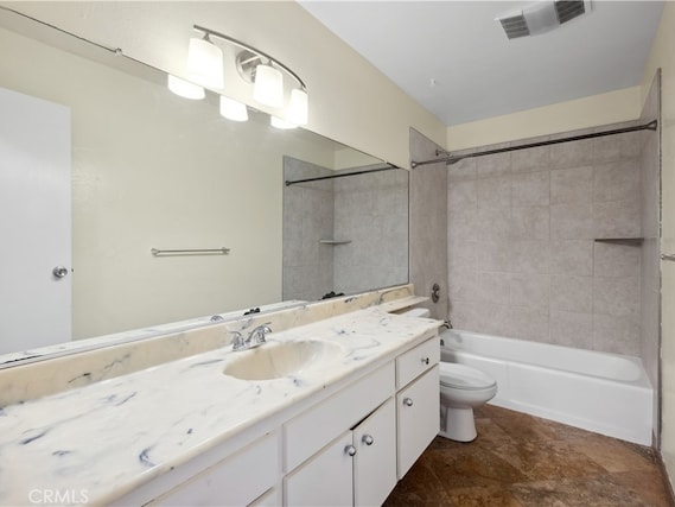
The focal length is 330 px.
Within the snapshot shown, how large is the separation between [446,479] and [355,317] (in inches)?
37.7

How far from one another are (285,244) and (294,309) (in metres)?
0.32

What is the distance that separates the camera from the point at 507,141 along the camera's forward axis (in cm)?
292

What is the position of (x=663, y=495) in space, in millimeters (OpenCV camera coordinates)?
(1599, 1185, 1589)

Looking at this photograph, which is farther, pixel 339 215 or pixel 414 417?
pixel 339 215

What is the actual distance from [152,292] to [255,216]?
537 millimetres

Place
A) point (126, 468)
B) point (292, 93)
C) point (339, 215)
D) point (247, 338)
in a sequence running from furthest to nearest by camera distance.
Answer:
point (339, 215) > point (292, 93) > point (247, 338) > point (126, 468)

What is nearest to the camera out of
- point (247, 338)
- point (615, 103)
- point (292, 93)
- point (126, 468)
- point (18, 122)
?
point (126, 468)

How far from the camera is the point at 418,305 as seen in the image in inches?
105

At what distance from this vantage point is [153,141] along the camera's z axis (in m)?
1.14

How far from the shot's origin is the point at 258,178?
4.97 ft

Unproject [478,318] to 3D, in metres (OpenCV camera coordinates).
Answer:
(1.33, 0.61, 3.06)

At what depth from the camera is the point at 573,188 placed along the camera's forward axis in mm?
2634

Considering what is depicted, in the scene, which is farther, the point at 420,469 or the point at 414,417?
the point at 420,469

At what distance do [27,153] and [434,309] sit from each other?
2.77 metres

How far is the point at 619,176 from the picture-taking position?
2472 mm

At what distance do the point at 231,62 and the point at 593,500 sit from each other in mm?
2579

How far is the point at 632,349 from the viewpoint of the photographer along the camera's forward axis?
2450 millimetres

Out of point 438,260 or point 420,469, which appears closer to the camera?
point 420,469

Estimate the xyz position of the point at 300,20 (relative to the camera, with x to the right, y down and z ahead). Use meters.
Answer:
(-0.19, -1.18, 1.67)

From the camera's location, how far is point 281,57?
5.15 feet

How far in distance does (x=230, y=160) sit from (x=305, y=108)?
1.57 feet

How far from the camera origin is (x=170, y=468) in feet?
1.94
